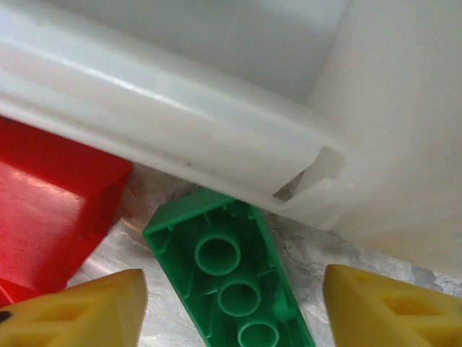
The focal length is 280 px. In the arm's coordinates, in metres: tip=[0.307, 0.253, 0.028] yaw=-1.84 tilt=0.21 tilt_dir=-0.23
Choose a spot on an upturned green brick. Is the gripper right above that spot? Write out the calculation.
Upturned green brick: pixel (231, 282)
Where the gripper would land: (235, 280)
Error right in the image: about -0.002 m
Error up in the image: about 0.006 m
Image right, in the arm's axes = (cos(yaw), sin(yaw)) = (cos(-1.84), sin(-1.84)) = (-0.266, -0.964)
Image up, in the arm's axes = (-sin(yaw), cos(yaw)) = (0.964, -0.266)
Move = error right * image right + error up * image up = -0.002 * (-0.266, -0.964) + 0.006 * (0.964, -0.266) = (0.006, 0.000) m
Goal = tip + move = (0.307, 0.253) + (0.006, 0.000) = (0.313, 0.253) m
Distance to move = sqrt(0.006^2 + 0.000^2) = 0.006 m
Lined up (within 0.02 m)? 0.006 < 0.02, so yes
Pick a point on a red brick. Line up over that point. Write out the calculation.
Red brick: pixel (44, 210)
Where the gripper would land: (235, 280)
Error right in the image: about -0.045 m
Error up in the image: about 0.033 m
Image right, in the arm's axes = (cos(yaw), sin(yaw)) = (cos(-1.84), sin(-1.84)) = (-0.266, -0.964)
Image up, in the arm's axes = (-sin(yaw), cos(yaw)) = (0.964, -0.266)
Move = error right * image right + error up * image up = -0.045 * (-0.266, -0.964) + 0.033 * (0.964, -0.266) = (0.044, 0.035) m
Goal = tip + move = (0.307, 0.253) + (0.044, 0.035) = (0.351, 0.288) m
Distance to move = sqrt(0.044^2 + 0.035^2) = 0.056 m
Lined up before moving (within 0.02 m)? 0.056 >= 0.02, so no
